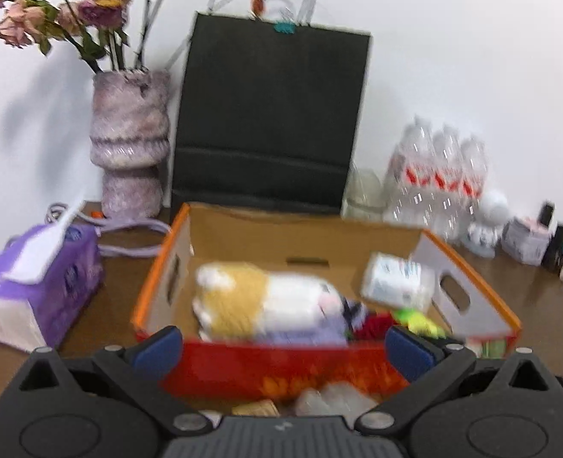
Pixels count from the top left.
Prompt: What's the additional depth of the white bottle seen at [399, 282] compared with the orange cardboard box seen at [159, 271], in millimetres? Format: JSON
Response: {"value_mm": 96}

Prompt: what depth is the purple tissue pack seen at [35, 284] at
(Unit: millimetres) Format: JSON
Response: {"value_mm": 195}

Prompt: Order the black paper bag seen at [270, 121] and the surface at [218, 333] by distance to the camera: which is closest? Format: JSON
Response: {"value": "surface at [218, 333]"}

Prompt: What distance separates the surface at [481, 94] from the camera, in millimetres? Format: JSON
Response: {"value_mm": 499}

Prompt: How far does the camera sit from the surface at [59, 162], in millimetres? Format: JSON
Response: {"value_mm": 530}

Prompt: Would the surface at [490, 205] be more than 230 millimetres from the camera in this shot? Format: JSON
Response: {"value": true}

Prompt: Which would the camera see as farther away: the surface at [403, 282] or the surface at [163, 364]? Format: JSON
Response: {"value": "surface at [403, 282]"}

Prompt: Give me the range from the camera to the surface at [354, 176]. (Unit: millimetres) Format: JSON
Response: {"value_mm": 549}

